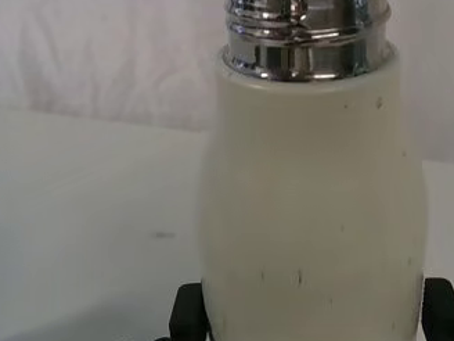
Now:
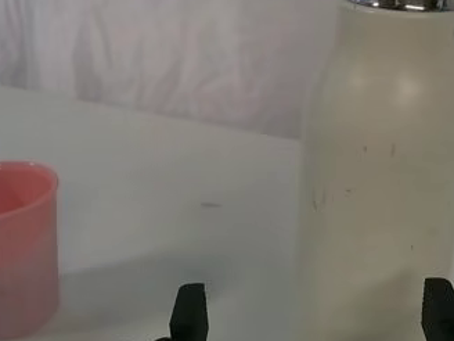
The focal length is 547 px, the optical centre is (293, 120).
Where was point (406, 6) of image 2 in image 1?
[308, 75]
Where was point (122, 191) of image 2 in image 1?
[65, 226]
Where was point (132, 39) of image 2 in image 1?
[78, 37]
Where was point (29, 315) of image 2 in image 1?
out of view
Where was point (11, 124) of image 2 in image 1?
out of view
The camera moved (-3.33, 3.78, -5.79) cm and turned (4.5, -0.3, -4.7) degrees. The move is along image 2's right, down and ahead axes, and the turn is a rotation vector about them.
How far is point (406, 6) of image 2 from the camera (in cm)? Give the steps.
Same point in image 1: (308, 75)
Lens distortion: small
Without the rotation = (308, 75) rotated by (-4.5, 0.3, 4.7) degrees = (313, 120)
Shift in y = 120 - 6 = 114 px
Pixels from centre = 120 - 120 = 0 px
Depth = (focal length × move down - pixels from centre × move ahead) / shift = (547 × 3.78 - 0 × (-5.79)) / 114 = (2067.66 - 0) / 114 = 2067.66 / 114 = 18.1 cm
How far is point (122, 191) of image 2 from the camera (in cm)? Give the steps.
Same point in image 1: (65, 226)
Lens distortion: small
Without the rotation = (65, 226) rotated by (-4.5, 0.3, 4.7) degrees = (55, 252)
Shift in x = 55 - 122 = -67 px
Pixels from centre = 55 - 293 = -238 px
Depth = (focal length × move right - pixels from centre × move ahead) / shift = (547 × (-3.33) - (-238) × (-5.79)) / (-67) = (-1821.51 - 1378.02) / (-67) = -3199.53 / (-67) = 47.8 cm
